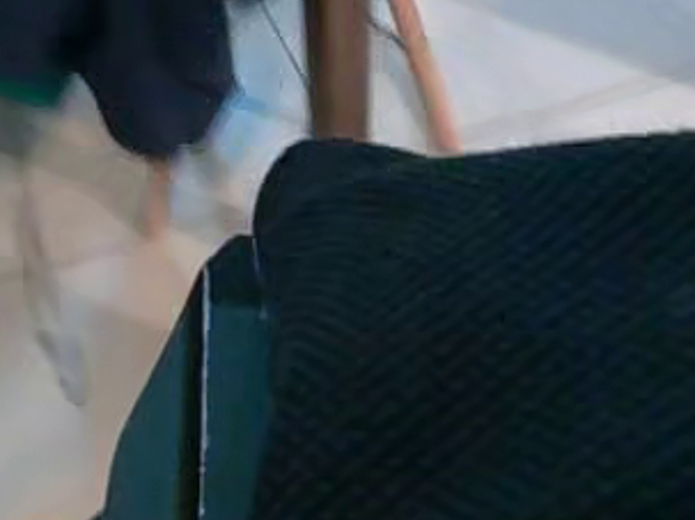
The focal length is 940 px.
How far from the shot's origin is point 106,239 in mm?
1011

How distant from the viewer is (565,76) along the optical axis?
1.149 metres

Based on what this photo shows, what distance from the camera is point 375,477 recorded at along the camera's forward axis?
0.223ft

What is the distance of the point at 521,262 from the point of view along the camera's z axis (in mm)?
68

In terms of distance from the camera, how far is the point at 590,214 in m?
0.070

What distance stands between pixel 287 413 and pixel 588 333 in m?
0.022

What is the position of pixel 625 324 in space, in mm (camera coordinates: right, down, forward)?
(18, 4, 68)

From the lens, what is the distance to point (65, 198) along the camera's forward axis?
3.408 ft

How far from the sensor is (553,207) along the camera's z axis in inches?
2.78

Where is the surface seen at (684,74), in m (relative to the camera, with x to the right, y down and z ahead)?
(0.392, -0.221, 1.148)

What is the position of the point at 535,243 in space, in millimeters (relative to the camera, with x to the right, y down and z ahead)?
(13, -1, 69)

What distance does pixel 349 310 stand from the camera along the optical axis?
0.071 metres

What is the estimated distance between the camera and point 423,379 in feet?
0.222

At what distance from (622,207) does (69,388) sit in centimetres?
90.9
